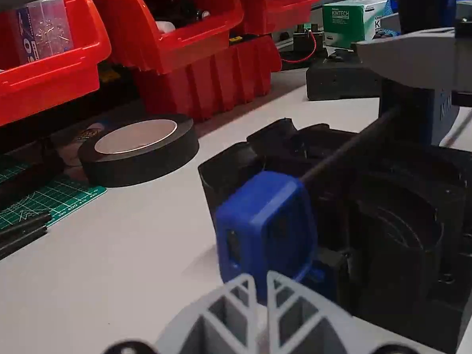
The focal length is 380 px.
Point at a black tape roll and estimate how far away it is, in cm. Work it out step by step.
Pixel: (130, 154)
Opposite edges: (82, 168), (196, 135)
Size in pixels = √((196 - 82)² + (168 - 135)²) = 119 px
Real size ≈ 10.4 cm
Distance from the camera = focal length · real size / size in pixels = 380 · 10.4 / 119 = 33.2 cm
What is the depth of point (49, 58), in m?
0.253
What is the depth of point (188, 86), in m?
0.410
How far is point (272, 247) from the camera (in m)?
0.124
